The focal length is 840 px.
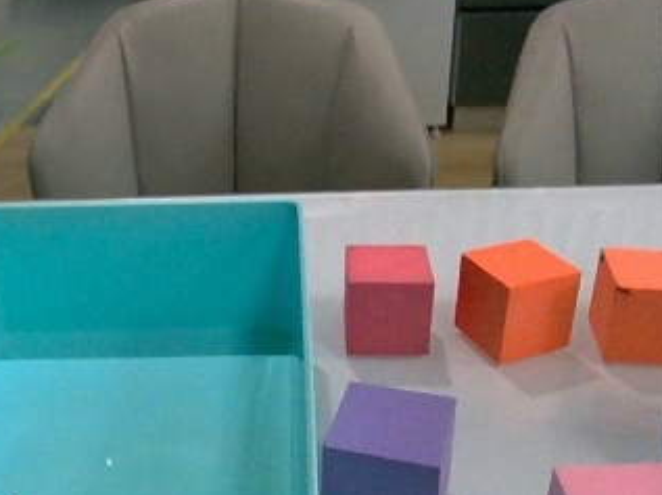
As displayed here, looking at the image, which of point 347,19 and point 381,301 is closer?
point 381,301

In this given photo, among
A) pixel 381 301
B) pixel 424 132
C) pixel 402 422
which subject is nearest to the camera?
pixel 402 422

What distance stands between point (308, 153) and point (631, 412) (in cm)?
60.3

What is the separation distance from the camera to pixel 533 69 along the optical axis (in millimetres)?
1048

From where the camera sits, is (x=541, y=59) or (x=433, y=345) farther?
(x=541, y=59)

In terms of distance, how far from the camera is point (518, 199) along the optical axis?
0.867m

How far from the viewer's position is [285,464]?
0.482m

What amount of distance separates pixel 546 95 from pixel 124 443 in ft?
2.371

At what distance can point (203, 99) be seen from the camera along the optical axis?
3.469 ft

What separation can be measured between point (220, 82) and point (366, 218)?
34.4cm

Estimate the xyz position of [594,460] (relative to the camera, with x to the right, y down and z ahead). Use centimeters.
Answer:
(15.5, 12.6, 49.5)

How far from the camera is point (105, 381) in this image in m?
0.558

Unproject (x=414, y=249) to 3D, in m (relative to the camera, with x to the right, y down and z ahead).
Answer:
(0.059, 0.002, 0.607)

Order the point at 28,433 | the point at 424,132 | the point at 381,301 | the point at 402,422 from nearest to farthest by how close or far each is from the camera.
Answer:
the point at 402,422 → the point at 28,433 → the point at 381,301 → the point at 424,132

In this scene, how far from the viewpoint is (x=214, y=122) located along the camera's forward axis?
1.067 meters

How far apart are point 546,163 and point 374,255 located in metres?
0.491

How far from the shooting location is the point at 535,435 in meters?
0.515

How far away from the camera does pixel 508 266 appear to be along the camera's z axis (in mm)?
583

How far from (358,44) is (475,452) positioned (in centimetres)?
64.3

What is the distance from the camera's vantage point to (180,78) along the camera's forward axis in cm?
104.5

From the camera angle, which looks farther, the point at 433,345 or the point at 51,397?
the point at 433,345

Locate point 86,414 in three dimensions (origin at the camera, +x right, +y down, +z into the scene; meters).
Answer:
(-0.158, 0.108, 0.524)

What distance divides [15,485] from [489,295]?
1.080 ft
